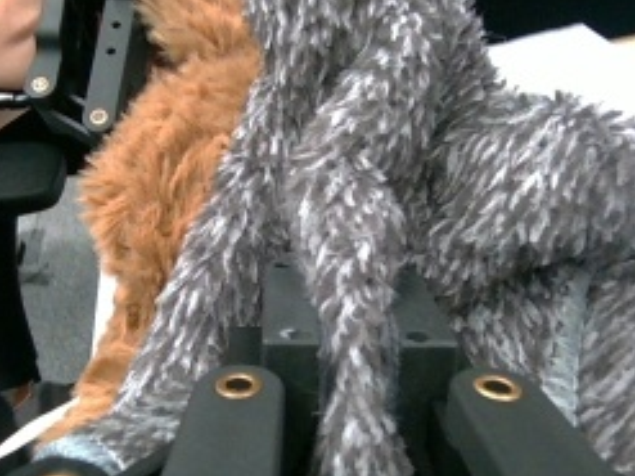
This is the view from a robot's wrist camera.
Estimate the true distance between the spot at <440, 392> and the spot at <482, 299>. (Unit: metres) 0.03 m
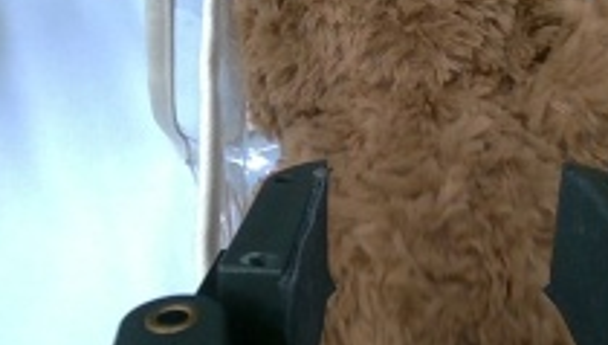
Estimate the true distance between the spot at <409, 114> and the spot at <120, 213>. (Unit: metres) 0.23 m
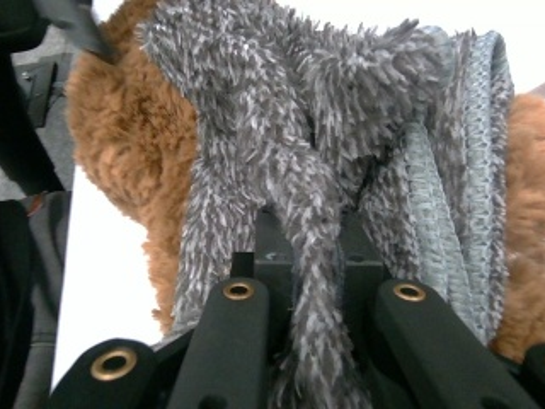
Estimate the true distance between the spot at <395, 258> and the spot at <436, 193>. (Unit: metres) 0.02 m
